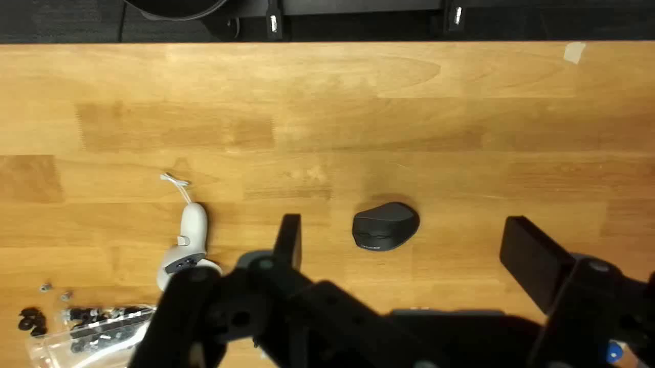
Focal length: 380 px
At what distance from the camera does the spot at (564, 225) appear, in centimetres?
Roughly 59.0 centimetres from the viewpoint.
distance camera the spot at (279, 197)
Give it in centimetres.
The spot at (279, 197) sits about 57.7 centimetres away.
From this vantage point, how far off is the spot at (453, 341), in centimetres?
Roughly 8.6 centimetres from the viewpoint.
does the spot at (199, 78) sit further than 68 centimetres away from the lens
no
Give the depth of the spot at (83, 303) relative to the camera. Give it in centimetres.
It's about 65.4 centimetres away.
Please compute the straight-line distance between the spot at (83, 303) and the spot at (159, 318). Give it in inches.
That's roughly 27.7 inches.
